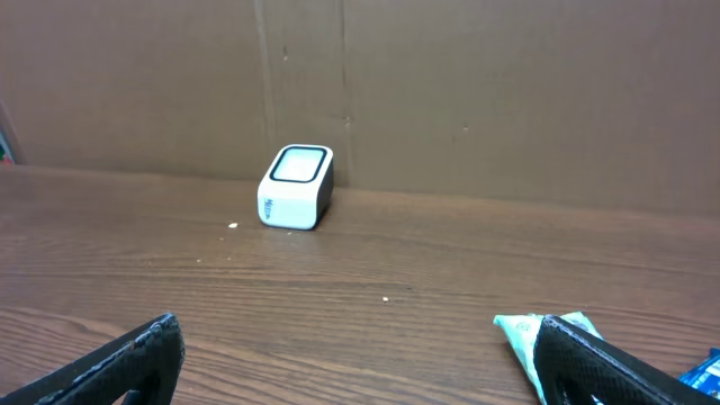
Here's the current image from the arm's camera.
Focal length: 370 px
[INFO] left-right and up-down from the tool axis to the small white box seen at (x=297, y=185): 8.6 centimeters left, 12.2 centimeters down
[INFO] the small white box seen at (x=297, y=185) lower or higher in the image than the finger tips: higher
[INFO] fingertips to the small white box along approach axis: 40.5 centimeters
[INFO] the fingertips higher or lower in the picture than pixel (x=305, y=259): lower
